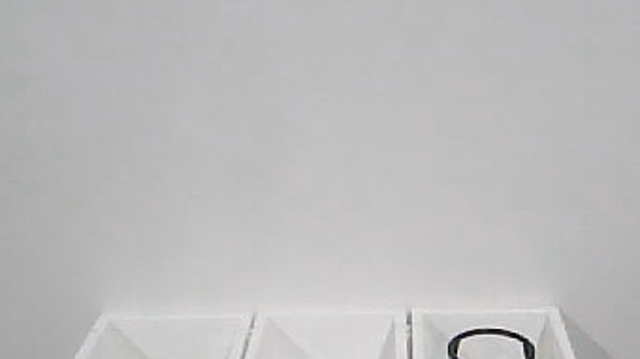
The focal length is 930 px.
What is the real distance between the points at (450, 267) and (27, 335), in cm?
44.5
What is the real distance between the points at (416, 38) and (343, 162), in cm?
13.6
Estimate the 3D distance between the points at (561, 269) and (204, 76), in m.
0.397
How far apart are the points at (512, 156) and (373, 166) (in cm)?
13.6
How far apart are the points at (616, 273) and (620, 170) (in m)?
0.109
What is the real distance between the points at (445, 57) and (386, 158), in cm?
11.1
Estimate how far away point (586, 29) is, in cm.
85.6
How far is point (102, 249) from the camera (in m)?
0.921
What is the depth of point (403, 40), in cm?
85.0
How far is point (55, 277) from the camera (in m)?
0.939
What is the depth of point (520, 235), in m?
0.936
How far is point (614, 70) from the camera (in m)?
0.870
